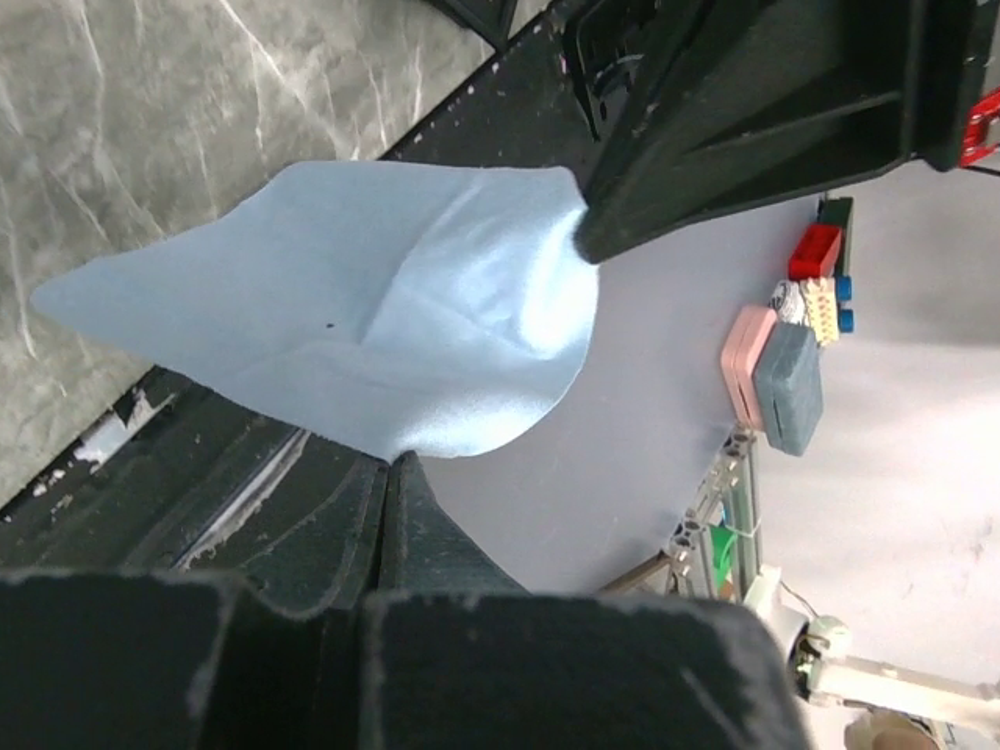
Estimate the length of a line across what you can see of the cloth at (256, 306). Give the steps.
Actual size: about 16.9 cm
Edge pixels: (31, 299), (594, 318)
Size in the image = sqrt((594 - 31)^2 + (318 - 299)^2) = 563 px
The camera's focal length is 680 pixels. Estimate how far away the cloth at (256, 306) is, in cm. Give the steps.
Depth = focal length * actual size / size in the image = 680 * 16.9 / 563 = 20.4 cm
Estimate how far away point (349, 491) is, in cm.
11.2
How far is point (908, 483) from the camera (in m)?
1.152
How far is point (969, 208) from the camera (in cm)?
78.4
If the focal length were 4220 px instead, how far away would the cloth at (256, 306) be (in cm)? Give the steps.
Depth = focal length * actual size / size in the image = 4220 * 16.9 / 563 = 126.7 cm
